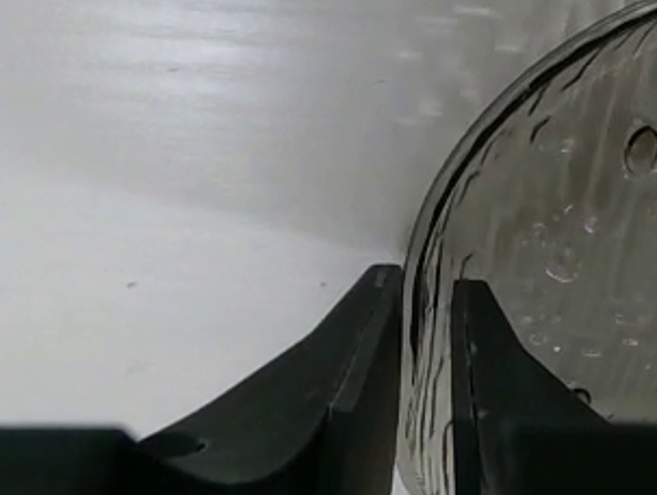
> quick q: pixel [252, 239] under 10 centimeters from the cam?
no
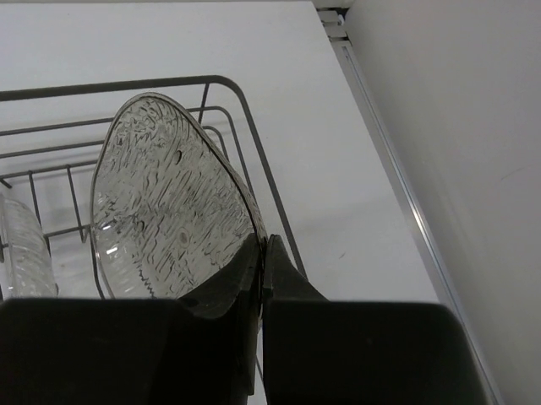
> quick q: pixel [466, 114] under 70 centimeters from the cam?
yes
